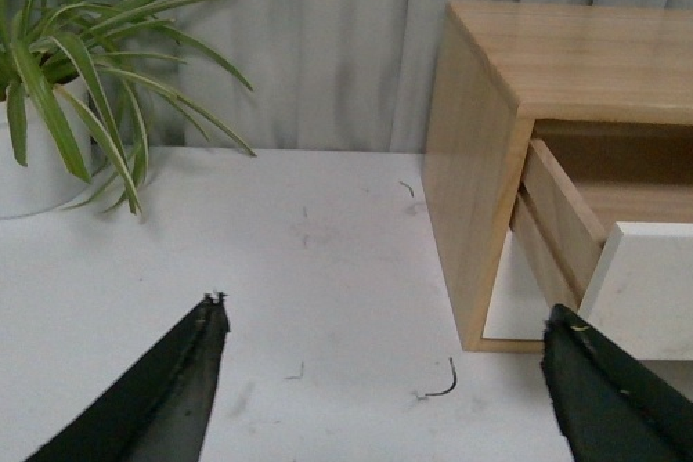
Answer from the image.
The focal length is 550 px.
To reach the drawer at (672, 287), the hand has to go right.
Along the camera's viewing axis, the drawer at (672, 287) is 0.245 meters out.
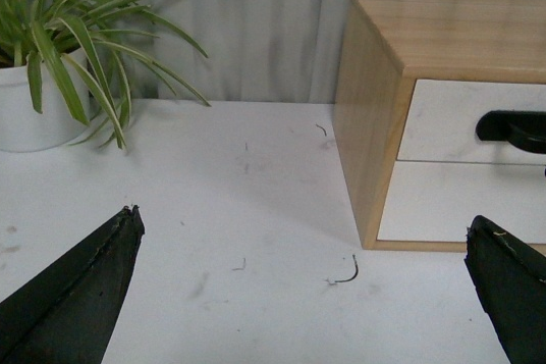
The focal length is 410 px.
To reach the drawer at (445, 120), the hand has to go right.
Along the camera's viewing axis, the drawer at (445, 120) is 0.342 meters out.
